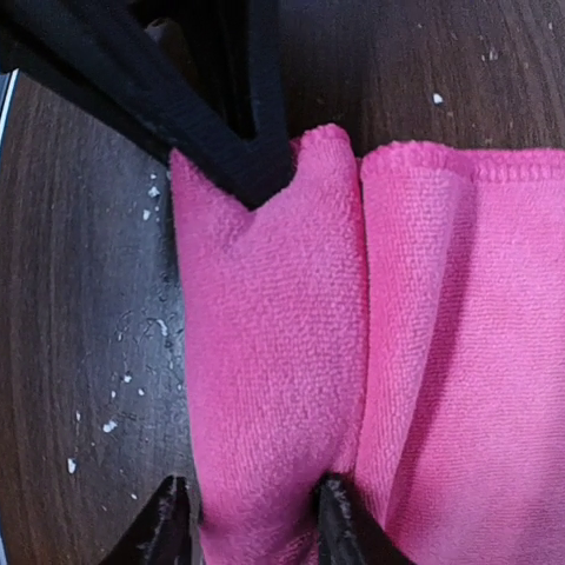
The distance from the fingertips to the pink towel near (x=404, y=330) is 2 in.
